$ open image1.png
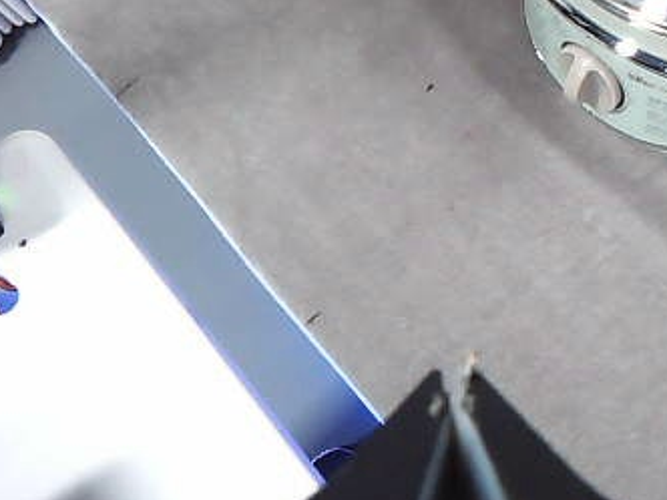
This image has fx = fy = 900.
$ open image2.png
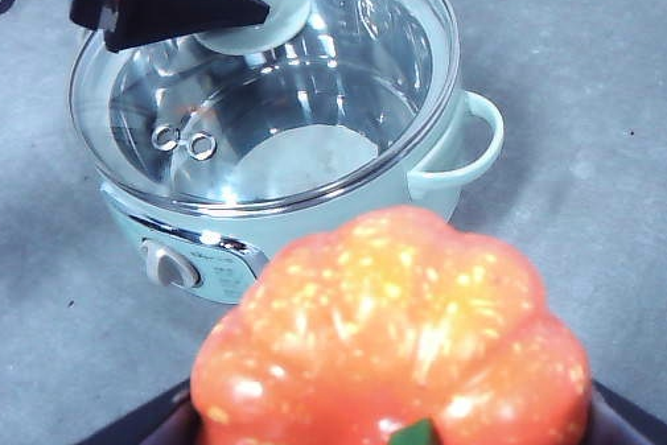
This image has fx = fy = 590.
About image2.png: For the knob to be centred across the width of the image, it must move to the right.
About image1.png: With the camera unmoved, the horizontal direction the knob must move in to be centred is left.
